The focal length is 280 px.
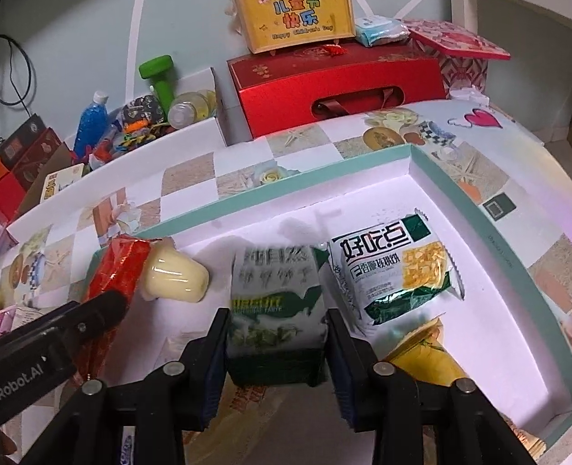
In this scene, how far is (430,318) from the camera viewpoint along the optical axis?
145 mm

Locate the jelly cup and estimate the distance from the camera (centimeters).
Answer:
(176, 278), 17.1 centimeters

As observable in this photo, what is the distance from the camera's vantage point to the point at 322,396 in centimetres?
13.2

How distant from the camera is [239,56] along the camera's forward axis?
19.96 inches

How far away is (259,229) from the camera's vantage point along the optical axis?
22.0 cm

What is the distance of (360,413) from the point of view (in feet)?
0.21

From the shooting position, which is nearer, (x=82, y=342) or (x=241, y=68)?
(x=82, y=342)

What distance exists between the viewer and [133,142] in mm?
429

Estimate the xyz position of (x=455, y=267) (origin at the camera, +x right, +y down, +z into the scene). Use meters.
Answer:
(0.097, 0.019, 0.139)

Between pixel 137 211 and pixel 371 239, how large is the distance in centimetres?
23.1

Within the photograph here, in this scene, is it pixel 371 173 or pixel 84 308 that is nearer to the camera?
pixel 84 308

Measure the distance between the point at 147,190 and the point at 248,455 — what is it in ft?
0.89

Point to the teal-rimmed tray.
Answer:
(494, 248)

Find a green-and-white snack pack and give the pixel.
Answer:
(276, 308)

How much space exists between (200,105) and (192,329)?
1.140ft

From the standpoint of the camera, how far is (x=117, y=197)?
0.28 metres

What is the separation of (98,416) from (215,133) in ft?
1.04

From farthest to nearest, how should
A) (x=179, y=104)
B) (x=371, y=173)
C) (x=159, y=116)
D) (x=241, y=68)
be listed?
(x=159, y=116) → (x=241, y=68) → (x=179, y=104) → (x=371, y=173)

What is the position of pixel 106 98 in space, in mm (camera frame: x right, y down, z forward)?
(-351, -271, 427)

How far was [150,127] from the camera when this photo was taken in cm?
46.4
